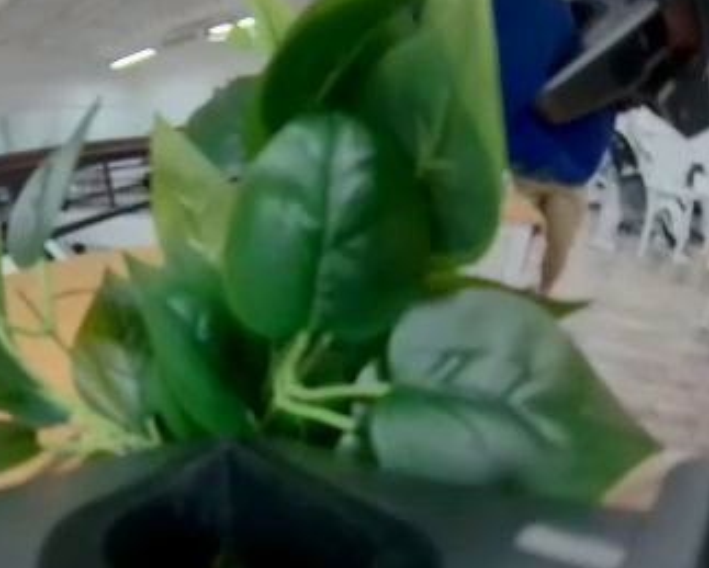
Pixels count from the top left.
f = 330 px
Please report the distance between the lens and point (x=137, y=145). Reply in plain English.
Its depth is about 34.9 inches.
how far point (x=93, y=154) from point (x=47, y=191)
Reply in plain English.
Estimated: 38.4 inches.
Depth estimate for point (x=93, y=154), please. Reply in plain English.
Looks like 28.0 inches.
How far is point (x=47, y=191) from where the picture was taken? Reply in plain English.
2.7 inches.
